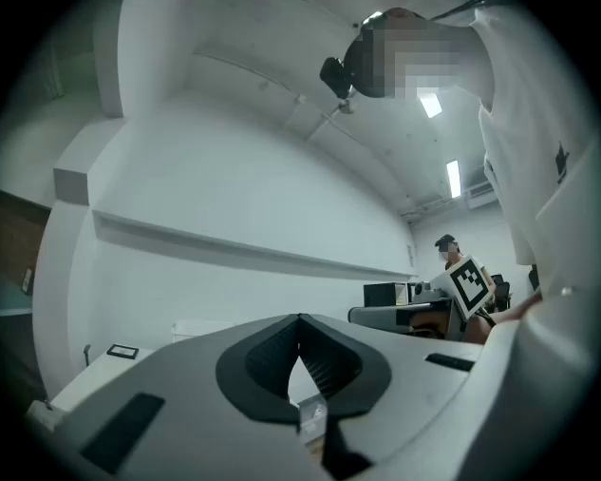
The point at (246, 297) has a depth from the camera of 1.00 m.
Comparing how far the point at (247, 298) and the point at (431, 206) are from the camera, the nearer is the point at (247, 298).
The range from the camera to the point at (411, 213) is 3.26 m.
The camera's distance to the point at (340, 264) comes out to 1.55 m.
